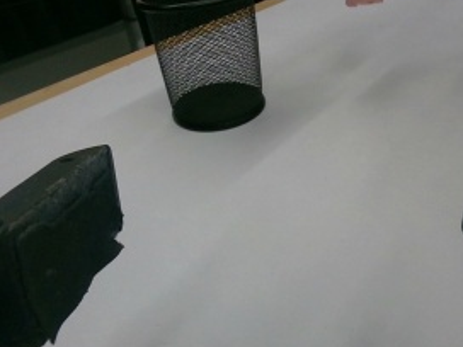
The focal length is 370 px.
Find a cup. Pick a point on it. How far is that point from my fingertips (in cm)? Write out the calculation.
Where the fingertips would meet: at (281, 160), depth ≈ 10.8 cm
Cup: at (198, 11), depth ≈ 24.8 cm
Ahead = object depth − fingertip depth = 24.8 − 10.8 = 14.0 cm
Right of the fingertips ≈ -5.0 cm
Down from the fingertips ≈ -10.7 cm
Straight-line distance = √(ahead² + right² + down²) = √(14.0² + (-5.0)² + (-10.7)²) = 18.3 cm
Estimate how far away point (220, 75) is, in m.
0.281
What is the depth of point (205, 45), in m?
0.265
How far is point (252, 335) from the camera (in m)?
0.159
